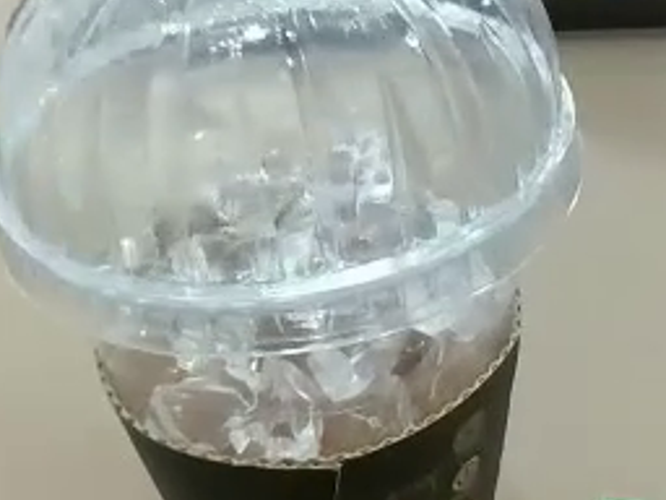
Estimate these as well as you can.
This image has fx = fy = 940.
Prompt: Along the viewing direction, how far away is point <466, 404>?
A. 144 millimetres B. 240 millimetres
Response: A

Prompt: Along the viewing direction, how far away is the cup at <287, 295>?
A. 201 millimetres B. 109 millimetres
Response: B

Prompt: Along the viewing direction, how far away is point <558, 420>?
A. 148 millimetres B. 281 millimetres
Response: B

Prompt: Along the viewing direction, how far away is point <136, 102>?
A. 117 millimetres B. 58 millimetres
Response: A

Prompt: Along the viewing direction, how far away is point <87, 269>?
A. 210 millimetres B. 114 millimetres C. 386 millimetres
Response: B

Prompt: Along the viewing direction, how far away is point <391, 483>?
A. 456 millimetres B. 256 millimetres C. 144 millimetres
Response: C

